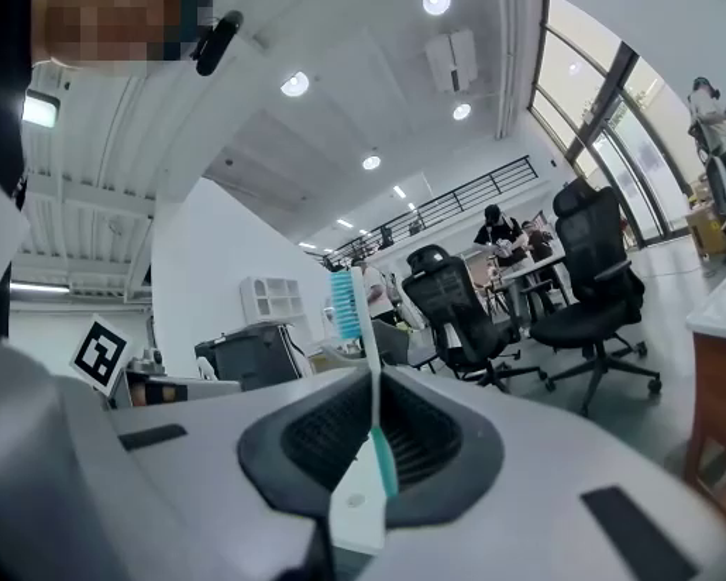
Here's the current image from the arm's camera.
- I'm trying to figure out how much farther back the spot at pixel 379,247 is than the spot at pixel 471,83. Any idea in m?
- around 3.48 m
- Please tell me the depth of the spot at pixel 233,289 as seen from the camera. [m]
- around 2.81 m
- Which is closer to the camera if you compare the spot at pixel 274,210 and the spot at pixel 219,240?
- the spot at pixel 219,240
